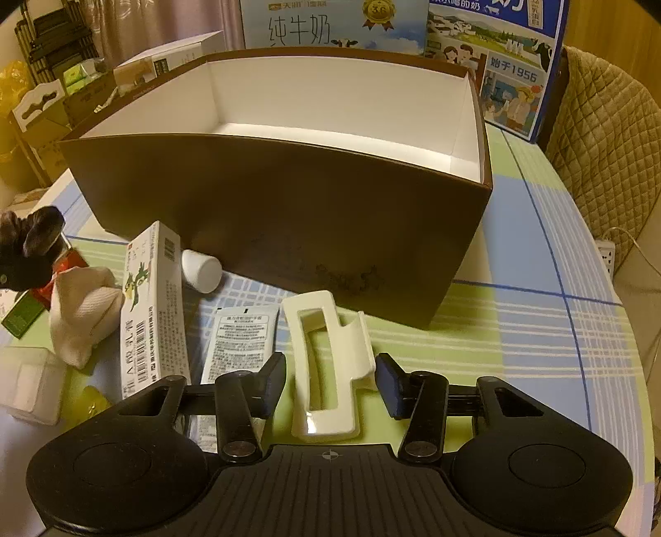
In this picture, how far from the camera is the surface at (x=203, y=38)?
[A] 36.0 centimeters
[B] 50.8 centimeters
A

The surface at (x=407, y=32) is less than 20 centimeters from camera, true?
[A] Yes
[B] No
B

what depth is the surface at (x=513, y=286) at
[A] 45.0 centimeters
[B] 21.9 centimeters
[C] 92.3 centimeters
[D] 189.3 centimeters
B

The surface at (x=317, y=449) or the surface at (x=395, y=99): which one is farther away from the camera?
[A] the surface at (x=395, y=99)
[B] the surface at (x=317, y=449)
A

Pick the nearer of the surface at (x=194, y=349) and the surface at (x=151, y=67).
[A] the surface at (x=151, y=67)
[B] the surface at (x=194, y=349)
B

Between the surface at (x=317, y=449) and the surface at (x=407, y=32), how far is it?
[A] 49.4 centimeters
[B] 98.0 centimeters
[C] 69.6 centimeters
A

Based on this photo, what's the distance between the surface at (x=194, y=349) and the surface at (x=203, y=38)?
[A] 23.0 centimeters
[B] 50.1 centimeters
B

